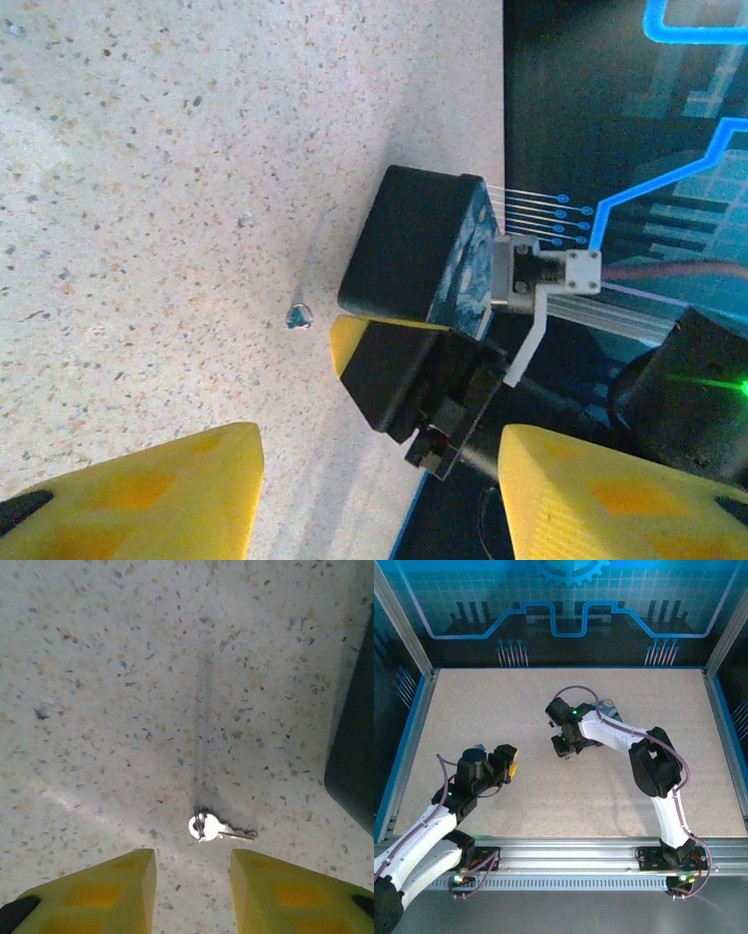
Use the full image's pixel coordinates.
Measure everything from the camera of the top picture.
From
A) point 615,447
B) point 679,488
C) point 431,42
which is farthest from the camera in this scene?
point 431,42

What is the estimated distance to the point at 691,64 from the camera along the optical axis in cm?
48.9

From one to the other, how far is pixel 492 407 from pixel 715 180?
0.56 metres

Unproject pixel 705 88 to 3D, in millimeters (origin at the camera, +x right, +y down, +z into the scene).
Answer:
(370, -214, 502)

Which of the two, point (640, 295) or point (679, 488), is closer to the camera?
point (679, 488)

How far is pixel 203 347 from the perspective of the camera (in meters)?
0.24

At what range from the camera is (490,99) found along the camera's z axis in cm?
54.7

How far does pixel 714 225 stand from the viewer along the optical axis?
638 millimetres

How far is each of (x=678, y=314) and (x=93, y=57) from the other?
938mm

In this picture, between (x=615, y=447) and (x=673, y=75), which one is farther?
(x=673, y=75)

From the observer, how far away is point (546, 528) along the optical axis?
2.72 inches

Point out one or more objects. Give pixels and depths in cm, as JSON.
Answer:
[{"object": "key", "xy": [300, 315], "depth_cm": 31.0}]

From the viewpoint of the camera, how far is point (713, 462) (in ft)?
0.58

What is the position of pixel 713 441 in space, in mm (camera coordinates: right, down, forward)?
(134, 64, 177)

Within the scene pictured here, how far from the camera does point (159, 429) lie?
0.23 meters

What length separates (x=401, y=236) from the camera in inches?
13.38

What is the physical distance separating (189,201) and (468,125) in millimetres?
374

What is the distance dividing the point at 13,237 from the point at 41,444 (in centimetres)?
8.3
